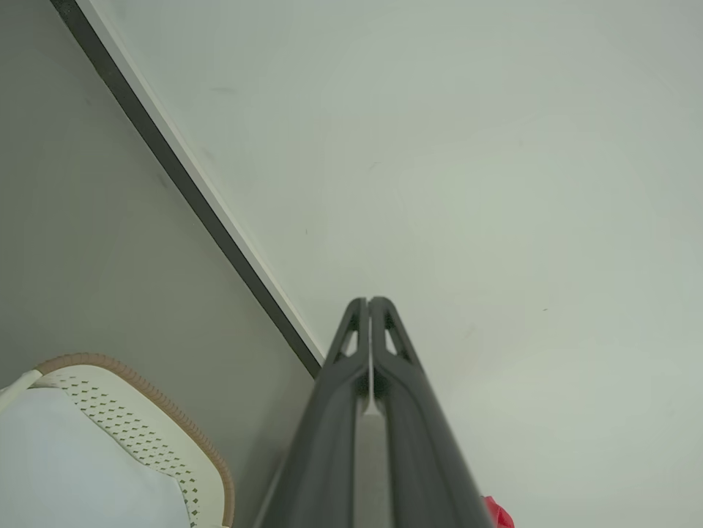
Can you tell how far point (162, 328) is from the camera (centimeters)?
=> About 60 cm.
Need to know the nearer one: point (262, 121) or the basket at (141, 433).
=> The nearer one is the basket at (141, 433).
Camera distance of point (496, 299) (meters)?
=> About 0.74 m from the camera.
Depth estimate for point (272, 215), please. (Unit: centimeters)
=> 72 cm, roughly.
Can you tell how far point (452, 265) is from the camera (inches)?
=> The depth is 28 in.
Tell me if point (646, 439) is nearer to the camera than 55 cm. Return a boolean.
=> False
